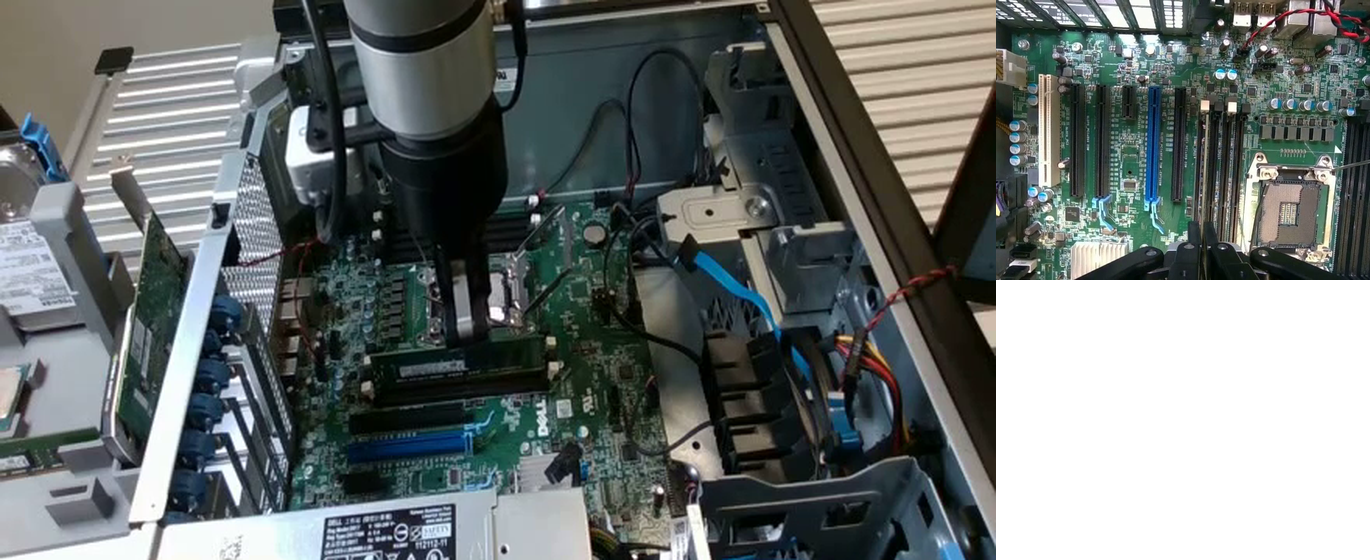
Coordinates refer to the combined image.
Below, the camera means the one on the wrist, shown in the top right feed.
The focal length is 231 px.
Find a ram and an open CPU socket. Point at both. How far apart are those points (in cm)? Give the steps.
Ram: pixel (1205, 164), depth ≈ 18.7 cm
Open CPU socket: pixel (1291, 213), depth ≈ 19.4 cm
Gap across the image ≈ 8.6 cm
Depth gap = 19.4 − 18.7 = 0.7 cm
Total distance = √(gap across the image² + depth gap²) = √(8.6² + 0.7²) = 8.6 cm
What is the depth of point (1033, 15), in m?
0.160
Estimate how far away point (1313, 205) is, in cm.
19.4
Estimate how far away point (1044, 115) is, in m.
0.173
